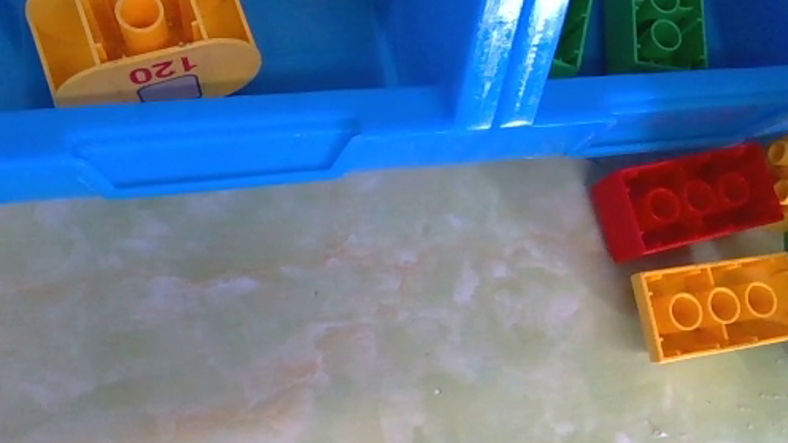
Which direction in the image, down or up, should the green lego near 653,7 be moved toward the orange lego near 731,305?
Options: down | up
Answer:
down
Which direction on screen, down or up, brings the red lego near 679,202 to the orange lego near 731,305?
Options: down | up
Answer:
down
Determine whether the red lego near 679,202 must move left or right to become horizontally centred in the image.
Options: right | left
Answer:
left
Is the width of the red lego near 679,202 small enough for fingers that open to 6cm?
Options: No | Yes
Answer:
Yes
